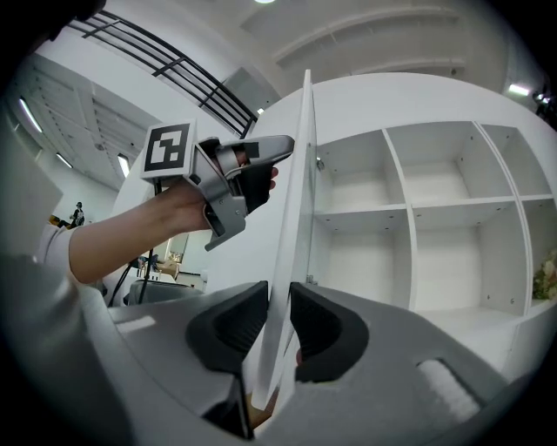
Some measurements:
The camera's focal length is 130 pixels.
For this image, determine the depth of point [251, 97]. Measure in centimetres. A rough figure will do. about 254 centimetres
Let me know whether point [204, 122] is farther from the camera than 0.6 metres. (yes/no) yes
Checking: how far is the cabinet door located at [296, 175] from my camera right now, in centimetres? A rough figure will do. about 13 centimetres
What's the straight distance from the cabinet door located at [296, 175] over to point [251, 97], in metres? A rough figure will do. about 3.88 metres
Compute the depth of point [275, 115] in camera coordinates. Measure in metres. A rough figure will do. about 1.51 metres
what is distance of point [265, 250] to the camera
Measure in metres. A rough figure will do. about 0.81 metres
